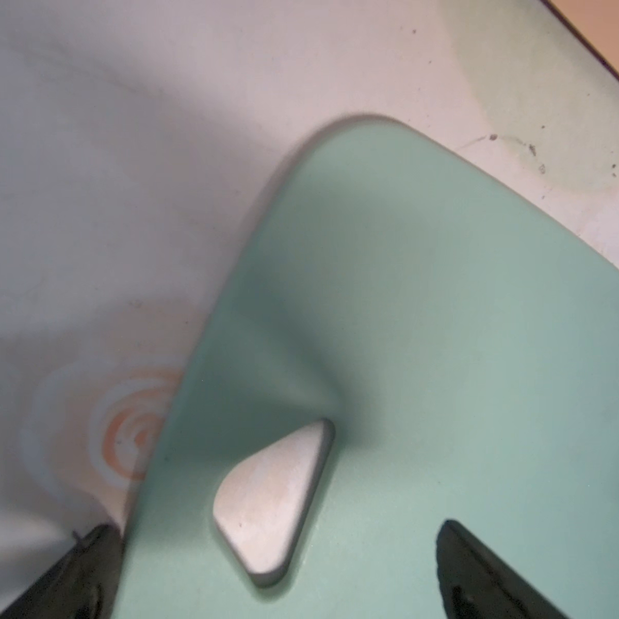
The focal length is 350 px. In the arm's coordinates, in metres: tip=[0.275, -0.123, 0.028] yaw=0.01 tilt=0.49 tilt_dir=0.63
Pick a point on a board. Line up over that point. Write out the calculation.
Board: at (462, 347)
Spot straight below the gripper: (261, 476)
Offset right in the picture ≈ 0.077 m
Offset up in the picture ≈ 0.032 m
Picture right, in the arm's axes = (cos(yaw), sin(yaw)) = (cos(0.01), sin(0.01)) = (1.000, 0.010)
Picture up, in the arm's axes = (-sin(yaw), cos(yaw)) = (-0.010, 1.000)
Move = offset right × picture right + offset up × picture up = 0.077 × (1.000, 0.010) + 0.032 × (-0.010, 1.000) = (0.077, 0.033) m
Target = tip + move = (0.275, -0.123) + (0.077, 0.033) = (0.352, -0.090) m
Distance to move = √(0.077² + 0.033²) = 0.084 m
Lined up already (within 0.02 m)? 0.084 ≥ 0.02, so no
